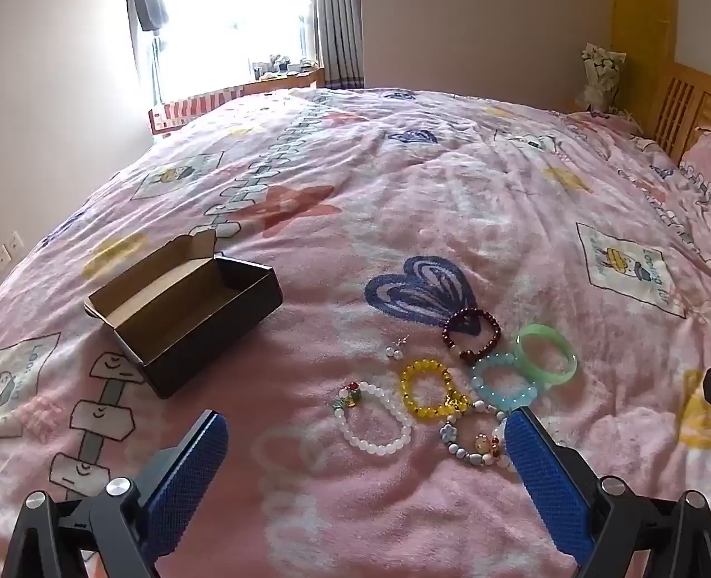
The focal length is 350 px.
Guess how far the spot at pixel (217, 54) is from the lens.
about 220.3 cm

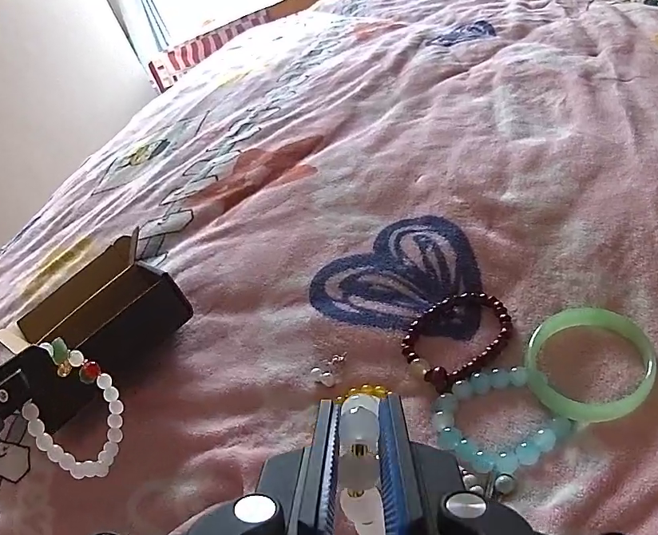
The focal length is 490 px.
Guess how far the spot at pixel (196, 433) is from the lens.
about 29.8 cm

